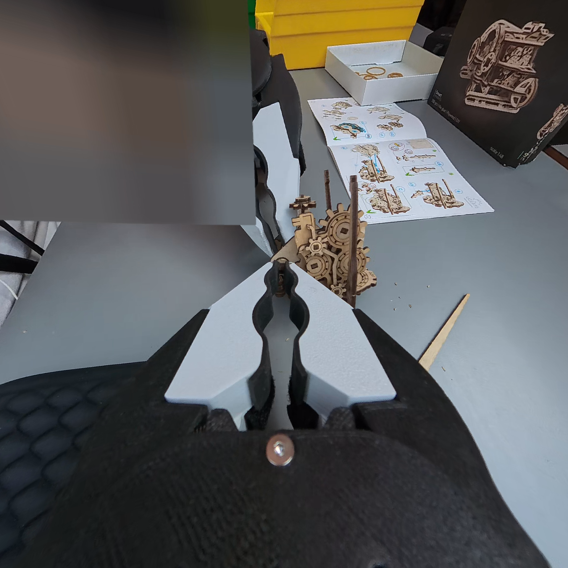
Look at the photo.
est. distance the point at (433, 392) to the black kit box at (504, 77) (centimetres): 40.0
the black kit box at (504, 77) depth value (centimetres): 27.3
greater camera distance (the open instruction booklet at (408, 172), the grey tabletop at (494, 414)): open instruction booklet
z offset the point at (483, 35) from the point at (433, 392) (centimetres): 22.3
